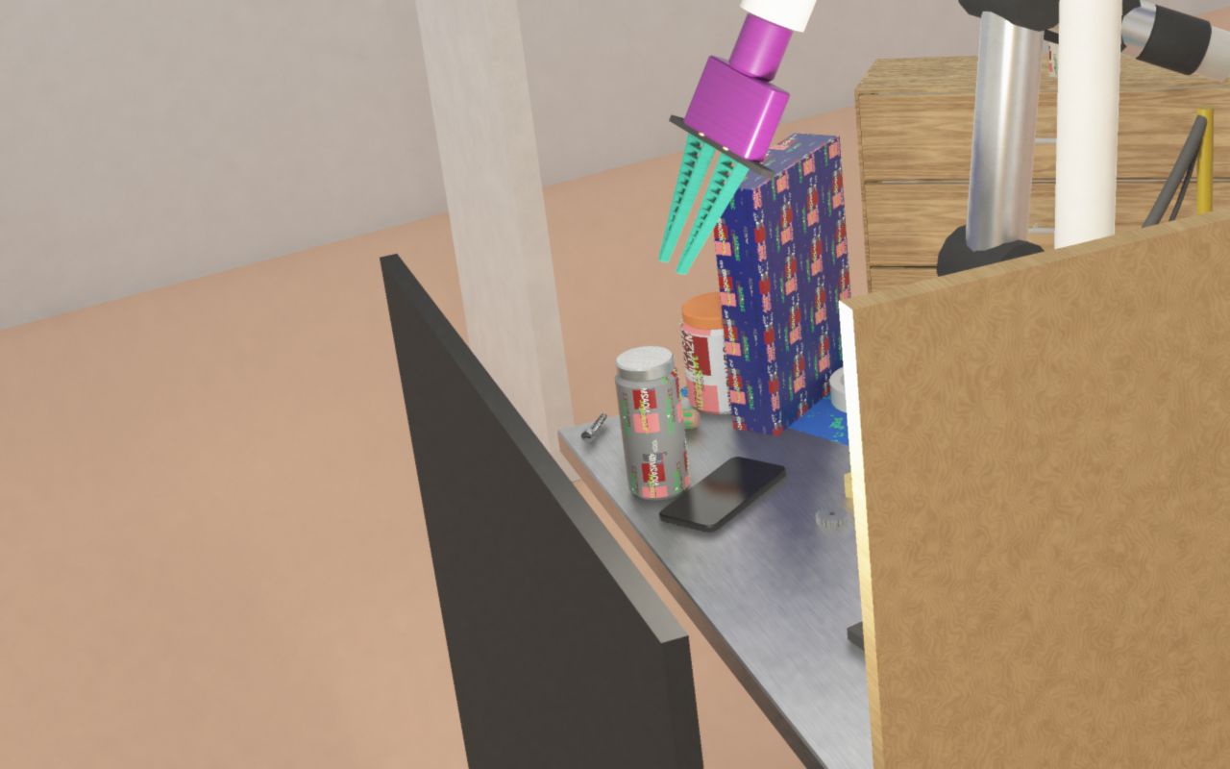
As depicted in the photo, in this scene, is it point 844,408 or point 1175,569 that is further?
point 844,408

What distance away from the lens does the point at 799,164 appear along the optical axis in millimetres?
2109

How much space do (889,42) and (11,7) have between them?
265.6 cm

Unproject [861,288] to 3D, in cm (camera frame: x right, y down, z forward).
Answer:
(59.2, -23.0, 466.7)

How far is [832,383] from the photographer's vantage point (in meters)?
2.21

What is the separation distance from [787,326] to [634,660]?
80.0 centimetres

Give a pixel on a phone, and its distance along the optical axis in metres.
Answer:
[723, 494], 2.026 metres

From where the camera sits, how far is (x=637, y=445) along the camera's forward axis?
2022 millimetres

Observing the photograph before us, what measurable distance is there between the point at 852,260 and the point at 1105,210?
9.792 feet

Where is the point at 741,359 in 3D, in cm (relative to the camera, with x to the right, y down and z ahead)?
(13.9, -2.7, 214.0)

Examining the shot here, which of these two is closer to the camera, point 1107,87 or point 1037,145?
point 1107,87

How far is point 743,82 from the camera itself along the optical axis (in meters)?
1.58

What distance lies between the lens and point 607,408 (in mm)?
4206

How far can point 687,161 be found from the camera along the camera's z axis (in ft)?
5.38

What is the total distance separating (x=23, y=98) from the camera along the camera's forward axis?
493.7cm

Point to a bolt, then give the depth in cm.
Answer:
(591, 432), 219.1 cm

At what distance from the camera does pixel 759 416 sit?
2158 mm

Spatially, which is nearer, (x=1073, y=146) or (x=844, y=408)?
(x=1073, y=146)

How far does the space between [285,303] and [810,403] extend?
3.03 metres
